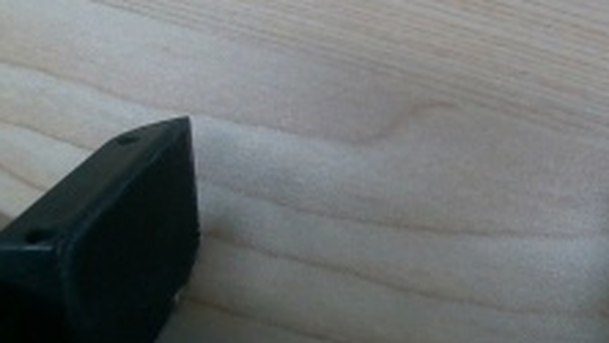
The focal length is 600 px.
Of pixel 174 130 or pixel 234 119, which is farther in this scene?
pixel 234 119

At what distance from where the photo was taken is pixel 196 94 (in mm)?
117

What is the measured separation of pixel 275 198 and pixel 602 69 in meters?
0.067

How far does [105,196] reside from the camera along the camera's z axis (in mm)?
72

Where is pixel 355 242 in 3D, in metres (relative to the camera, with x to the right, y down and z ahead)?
(0.009, 0.012, 0.101)

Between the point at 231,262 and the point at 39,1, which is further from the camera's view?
the point at 39,1

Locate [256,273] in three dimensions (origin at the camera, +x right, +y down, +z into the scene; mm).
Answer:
(-8, 16, 101)

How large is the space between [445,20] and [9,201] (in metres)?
0.087

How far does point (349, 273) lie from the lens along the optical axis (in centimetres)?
9.9

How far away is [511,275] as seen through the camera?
3.77 inches

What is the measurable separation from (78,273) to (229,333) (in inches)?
1.46

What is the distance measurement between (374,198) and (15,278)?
5.7 cm

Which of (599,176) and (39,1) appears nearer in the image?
(599,176)

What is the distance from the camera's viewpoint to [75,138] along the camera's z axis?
0.377 feet

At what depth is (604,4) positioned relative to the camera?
114 millimetres

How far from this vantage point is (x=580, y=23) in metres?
0.113

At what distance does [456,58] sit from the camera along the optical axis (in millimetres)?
113

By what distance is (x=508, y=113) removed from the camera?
0.351ft

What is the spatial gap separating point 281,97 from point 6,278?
0.060m

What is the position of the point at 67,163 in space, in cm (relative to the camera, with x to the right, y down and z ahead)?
(-4.2, -0.2, 11.3)
